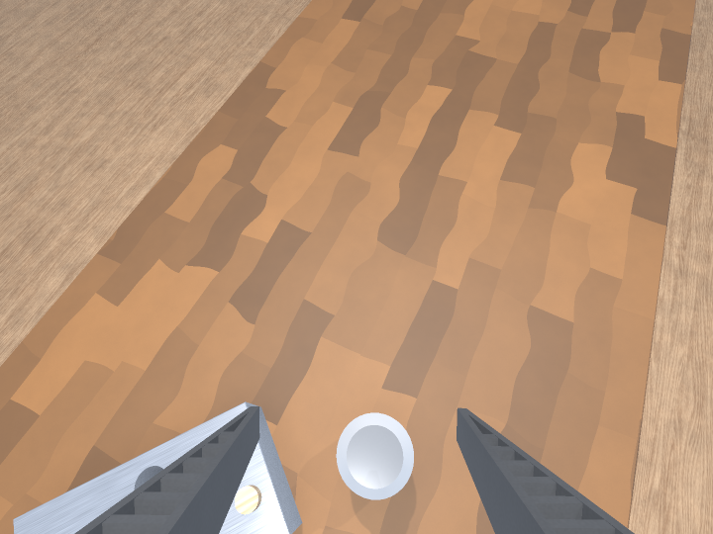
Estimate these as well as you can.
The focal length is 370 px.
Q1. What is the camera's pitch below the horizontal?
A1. 64 degrees

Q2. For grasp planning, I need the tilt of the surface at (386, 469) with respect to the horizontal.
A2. 0 degrees

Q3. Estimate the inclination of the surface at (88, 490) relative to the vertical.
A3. 90 degrees

